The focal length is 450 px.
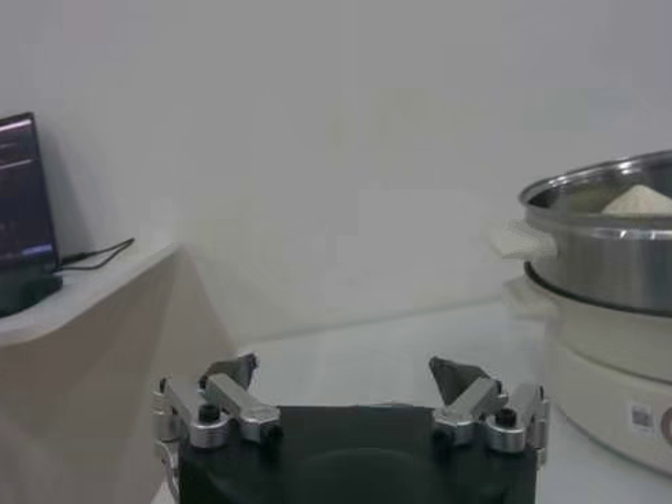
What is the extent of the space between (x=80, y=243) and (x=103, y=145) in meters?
0.177

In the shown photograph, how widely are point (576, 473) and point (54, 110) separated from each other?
864 millimetres

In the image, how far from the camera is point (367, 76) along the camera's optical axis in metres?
0.678

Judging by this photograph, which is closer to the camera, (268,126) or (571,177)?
(571,177)

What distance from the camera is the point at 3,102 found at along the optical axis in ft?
2.394

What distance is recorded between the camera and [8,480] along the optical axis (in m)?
0.914

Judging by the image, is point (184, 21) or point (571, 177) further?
point (184, 21)

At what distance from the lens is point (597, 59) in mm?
649

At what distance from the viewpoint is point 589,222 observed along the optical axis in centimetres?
34.7

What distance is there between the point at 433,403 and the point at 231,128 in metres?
0.500

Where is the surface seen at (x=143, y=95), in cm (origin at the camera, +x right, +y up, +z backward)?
(-30.8, 24.9, -70.8)

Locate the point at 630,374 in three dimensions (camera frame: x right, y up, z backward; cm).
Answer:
(23.7, -9.9, -36.3)

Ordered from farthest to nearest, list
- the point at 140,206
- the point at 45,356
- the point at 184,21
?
the point at 45,356, the point at 140,206, the point at 184,21

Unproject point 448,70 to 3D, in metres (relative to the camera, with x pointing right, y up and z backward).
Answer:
(0.166, 0.268, -0.668)

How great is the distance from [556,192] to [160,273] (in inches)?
24.59

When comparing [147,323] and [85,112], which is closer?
[85,112]

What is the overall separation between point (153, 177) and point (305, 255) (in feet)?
0.928

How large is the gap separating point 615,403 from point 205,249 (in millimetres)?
610

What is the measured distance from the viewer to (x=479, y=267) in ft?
2.418

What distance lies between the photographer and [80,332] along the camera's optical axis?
816 millimetres

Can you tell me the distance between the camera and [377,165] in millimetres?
710

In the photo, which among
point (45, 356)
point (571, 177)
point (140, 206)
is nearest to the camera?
point (571, 177)

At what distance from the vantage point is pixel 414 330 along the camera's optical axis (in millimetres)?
702
